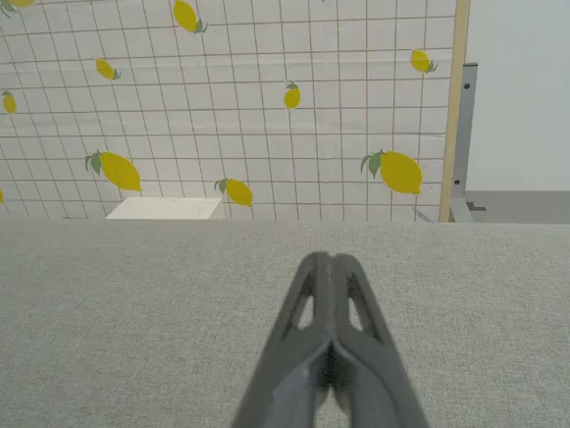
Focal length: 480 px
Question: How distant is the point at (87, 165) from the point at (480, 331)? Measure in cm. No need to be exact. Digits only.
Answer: 96

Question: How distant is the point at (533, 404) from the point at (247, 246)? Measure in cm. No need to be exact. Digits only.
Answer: 26

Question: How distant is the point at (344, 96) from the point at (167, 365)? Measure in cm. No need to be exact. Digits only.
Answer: 68

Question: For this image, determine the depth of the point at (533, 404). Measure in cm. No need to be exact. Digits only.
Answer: 25

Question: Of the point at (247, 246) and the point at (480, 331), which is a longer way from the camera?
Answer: point at (247, 246)

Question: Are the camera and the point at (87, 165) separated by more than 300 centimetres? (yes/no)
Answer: No

